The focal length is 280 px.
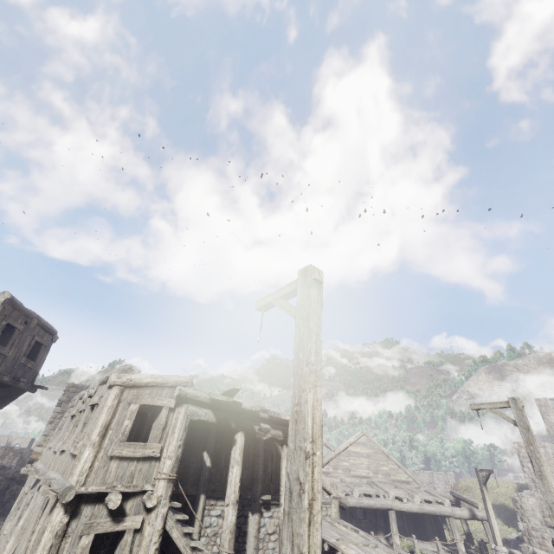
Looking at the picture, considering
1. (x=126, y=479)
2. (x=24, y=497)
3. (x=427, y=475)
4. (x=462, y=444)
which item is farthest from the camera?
(x=462, y=444)

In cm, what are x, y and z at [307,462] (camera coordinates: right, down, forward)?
(33, 200, 298)

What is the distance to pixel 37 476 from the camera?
29.7 ft

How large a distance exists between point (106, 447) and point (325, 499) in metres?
10.9

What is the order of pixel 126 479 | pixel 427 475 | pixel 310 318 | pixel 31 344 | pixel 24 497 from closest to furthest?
pixel 310 318, pixel 126 479, pixel 24 497, pixel 31 344, pixel 427 475

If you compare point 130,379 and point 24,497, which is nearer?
point 130,379

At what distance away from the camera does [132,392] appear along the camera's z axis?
822cm

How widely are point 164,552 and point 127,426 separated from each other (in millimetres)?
4498

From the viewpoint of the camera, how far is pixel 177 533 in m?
7.43

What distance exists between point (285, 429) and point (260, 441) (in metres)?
2.20

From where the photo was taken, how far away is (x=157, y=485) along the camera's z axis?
759 cm

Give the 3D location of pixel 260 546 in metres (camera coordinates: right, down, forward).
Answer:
(-0.65, 10.32, 10.60)

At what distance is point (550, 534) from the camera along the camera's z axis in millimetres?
17203

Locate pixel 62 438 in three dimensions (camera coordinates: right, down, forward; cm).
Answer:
(-817, 616, 1056)

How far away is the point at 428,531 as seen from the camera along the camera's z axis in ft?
60.6

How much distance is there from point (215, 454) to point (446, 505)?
1688 cm

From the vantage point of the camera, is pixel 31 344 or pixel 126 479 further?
pixel 31 344

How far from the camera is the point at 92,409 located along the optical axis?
8.65 metres

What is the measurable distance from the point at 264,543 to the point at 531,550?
730 inches

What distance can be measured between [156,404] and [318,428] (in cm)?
691

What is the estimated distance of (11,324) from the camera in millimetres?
12594

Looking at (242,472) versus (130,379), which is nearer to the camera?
(130,379)

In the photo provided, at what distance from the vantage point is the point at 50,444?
476 inches
